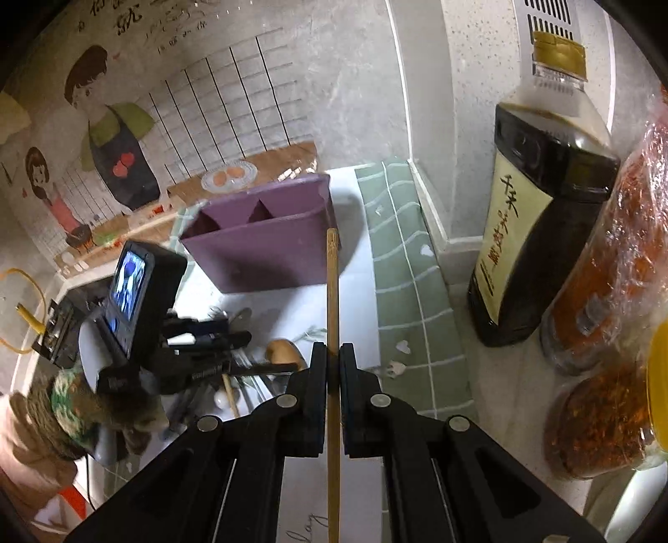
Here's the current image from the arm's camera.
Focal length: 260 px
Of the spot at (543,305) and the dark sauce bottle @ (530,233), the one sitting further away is the spot at (543,305).
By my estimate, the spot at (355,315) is 27.9 cm from the camera.
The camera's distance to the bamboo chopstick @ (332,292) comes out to 13.8 cm.
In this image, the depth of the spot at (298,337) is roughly 27.8 cm.
